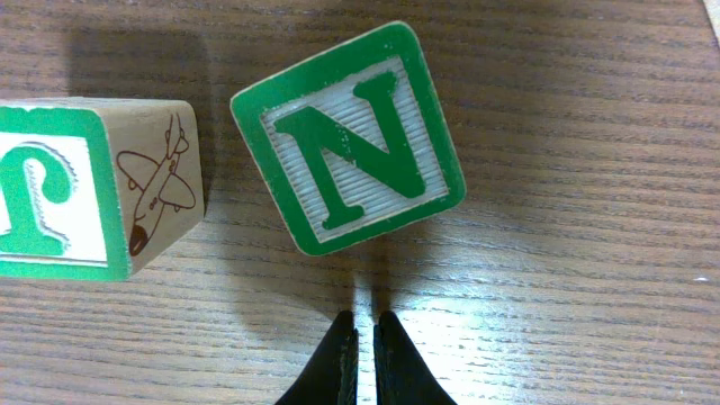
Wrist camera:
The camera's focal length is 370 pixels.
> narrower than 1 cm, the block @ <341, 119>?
No.
